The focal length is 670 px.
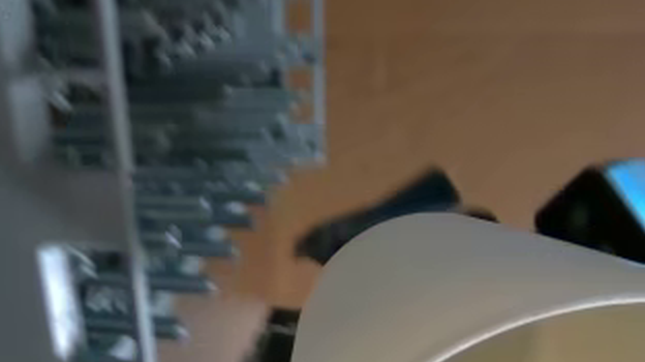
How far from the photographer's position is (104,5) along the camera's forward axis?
0.800 ft

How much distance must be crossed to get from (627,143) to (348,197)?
1.191 ft

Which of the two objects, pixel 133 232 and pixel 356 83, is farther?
pixel 356 83

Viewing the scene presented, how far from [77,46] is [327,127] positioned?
684 mm

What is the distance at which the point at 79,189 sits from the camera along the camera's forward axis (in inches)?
10.51

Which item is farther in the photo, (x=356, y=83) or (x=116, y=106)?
(x=356, y=83)

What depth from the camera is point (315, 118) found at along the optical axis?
2.471 feet

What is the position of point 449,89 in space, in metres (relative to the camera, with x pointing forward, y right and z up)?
(0.897, 0.162, 0.116)

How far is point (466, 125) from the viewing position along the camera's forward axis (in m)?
0.906

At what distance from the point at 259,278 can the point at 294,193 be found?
0.441 ft

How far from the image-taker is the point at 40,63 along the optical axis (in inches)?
10.15

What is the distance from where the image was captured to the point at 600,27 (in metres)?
0.856

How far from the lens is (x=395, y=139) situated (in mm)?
922

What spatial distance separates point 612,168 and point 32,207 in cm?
22.8

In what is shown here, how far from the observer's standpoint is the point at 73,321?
29.4cm

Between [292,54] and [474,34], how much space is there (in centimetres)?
29.5

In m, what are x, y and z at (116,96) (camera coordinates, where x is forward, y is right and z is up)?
(0.255, -0.079, 0.032)

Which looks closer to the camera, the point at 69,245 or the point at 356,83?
the point at 69,245

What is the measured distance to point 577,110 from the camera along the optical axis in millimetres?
884

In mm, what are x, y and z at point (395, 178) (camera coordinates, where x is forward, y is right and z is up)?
(938, 98, 1)

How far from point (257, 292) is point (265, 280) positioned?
41 millimetres
